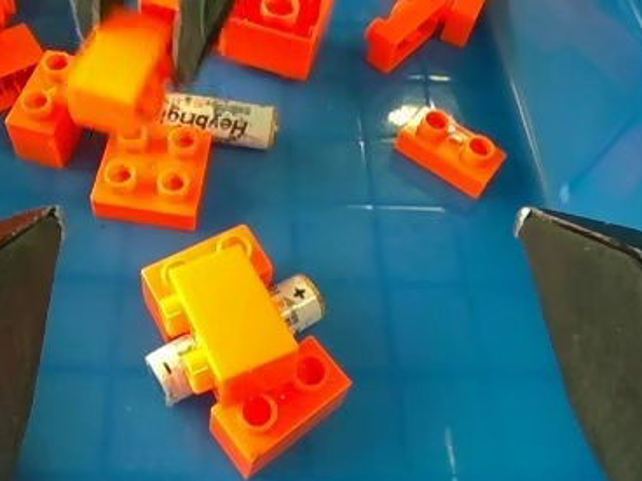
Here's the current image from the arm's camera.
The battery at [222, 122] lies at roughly 207 millimeters from the camera.
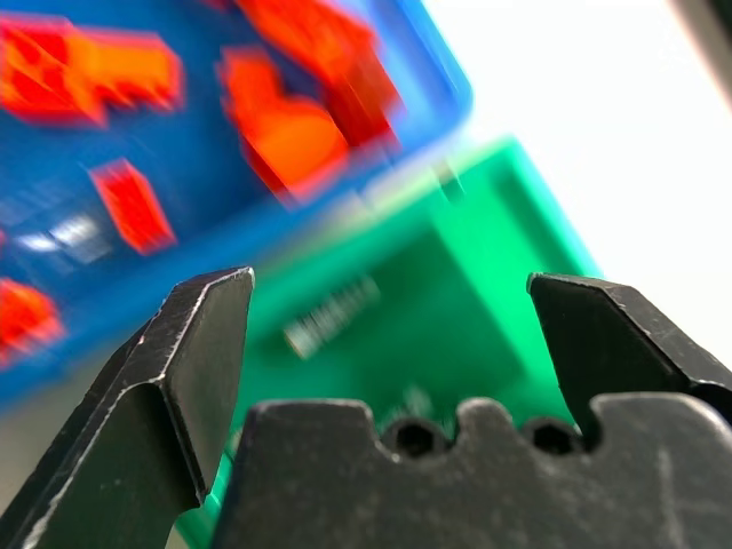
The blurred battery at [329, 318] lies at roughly 186 millimeters from the camera.
